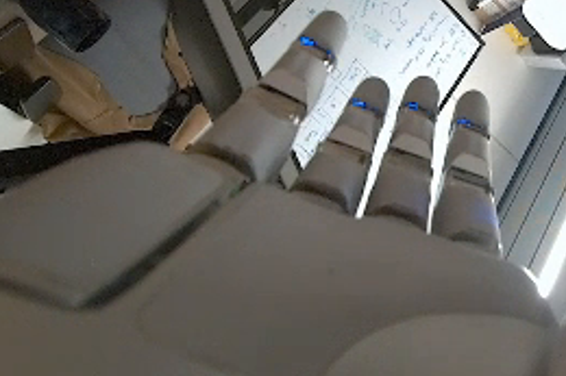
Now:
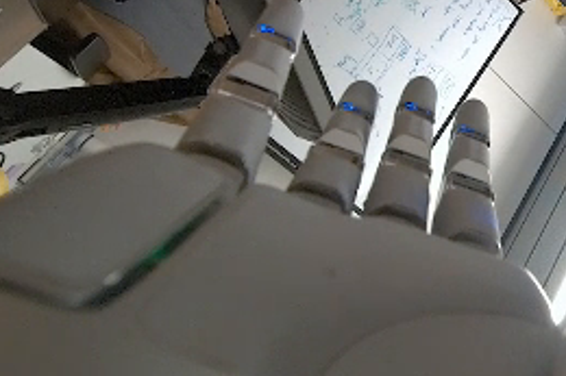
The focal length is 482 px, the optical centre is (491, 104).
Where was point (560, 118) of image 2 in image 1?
[522, 146]
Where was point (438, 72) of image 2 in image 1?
hidden
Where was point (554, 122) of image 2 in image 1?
[516, 150]
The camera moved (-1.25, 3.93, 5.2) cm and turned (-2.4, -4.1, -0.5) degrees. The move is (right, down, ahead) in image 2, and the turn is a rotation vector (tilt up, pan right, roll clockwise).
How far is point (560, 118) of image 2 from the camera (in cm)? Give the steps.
Same point in image 1: (522, 146)
Lens distortion: small
With the camera's turn undone = (522, 146) rotated by (2.4, 4.1, 0.5) degrees = (556, 126)
Shift in y = 126 − 118 = 8 px, too small to triangulate
Depth ≈ 288.0 cm
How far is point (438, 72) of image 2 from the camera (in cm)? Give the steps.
Same point in image 1: hidden, so can't triangulate
Depth ≈ 221.1 cm
